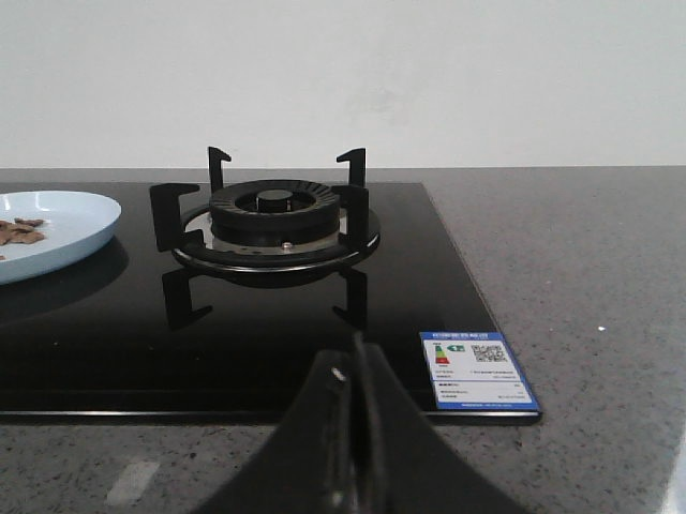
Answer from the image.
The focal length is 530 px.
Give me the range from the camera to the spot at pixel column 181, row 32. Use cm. 66.3 cm, roughly.
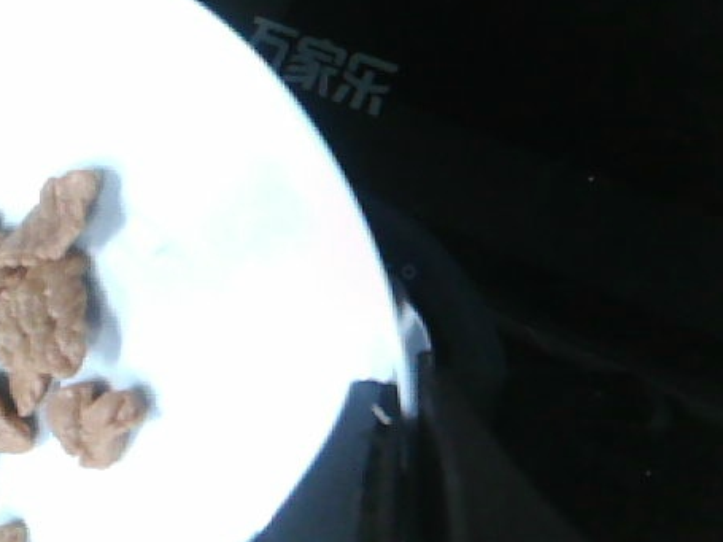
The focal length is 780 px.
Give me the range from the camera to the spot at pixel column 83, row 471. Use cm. 16.1 cm, roughly.
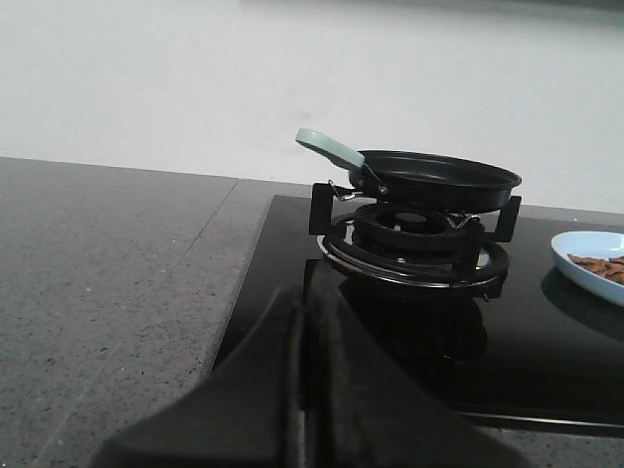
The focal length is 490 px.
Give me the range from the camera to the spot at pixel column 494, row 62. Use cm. 68.4 cm, roughly.
